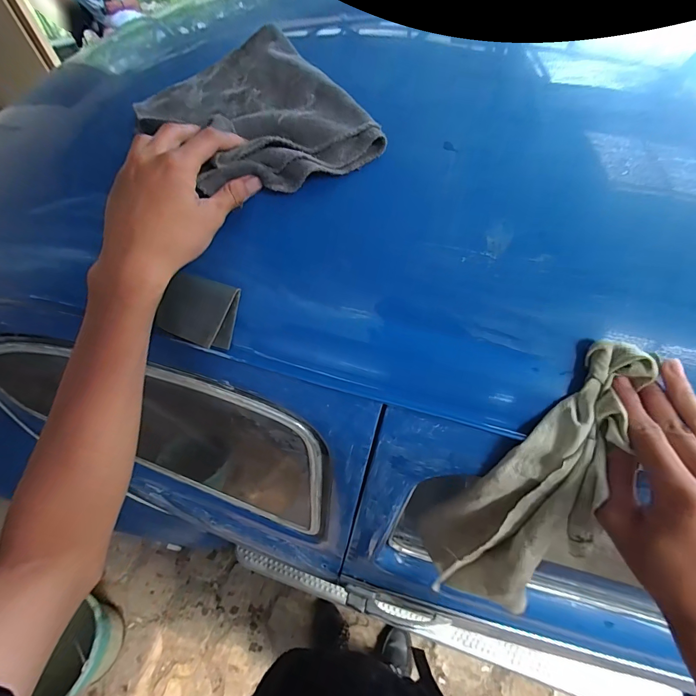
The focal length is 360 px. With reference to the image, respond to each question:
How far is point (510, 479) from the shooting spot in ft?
0.96

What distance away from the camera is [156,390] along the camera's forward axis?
1.29 metres

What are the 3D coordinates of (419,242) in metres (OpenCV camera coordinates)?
(0.059, -0.087, 0.298)

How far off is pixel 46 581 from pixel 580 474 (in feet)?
1.26

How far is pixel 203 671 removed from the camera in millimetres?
1154

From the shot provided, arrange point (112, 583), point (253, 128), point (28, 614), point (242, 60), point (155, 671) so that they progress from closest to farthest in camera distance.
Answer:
1. point (28, 614)
2. point (253, 128)
3. point (242, 60)
4. point (155, 671)
5. point (112, 583)

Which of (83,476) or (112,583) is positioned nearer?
(83,476)

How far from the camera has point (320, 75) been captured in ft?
1.08

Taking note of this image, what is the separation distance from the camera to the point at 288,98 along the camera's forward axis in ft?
1.10

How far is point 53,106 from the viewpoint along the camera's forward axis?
572 millimetres

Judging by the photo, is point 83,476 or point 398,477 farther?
point 398,477

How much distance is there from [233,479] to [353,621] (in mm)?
699

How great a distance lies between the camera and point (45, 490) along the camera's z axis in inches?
10.52

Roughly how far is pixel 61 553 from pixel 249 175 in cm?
32.9

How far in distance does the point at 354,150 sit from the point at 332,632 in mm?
1425

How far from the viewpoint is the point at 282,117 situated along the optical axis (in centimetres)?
31.8

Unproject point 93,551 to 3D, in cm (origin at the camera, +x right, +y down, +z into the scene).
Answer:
(-20.0, 15.9, 28.3)

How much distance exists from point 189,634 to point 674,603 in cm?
149.9

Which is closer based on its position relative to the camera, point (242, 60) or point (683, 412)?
point (683, 412)

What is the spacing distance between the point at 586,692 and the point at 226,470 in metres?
1.34

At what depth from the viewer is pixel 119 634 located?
1.20 metres

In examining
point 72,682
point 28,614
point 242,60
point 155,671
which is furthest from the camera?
point 155,671

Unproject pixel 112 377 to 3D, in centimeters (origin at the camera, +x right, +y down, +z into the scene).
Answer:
(-17.6, 2.2, 26.9)
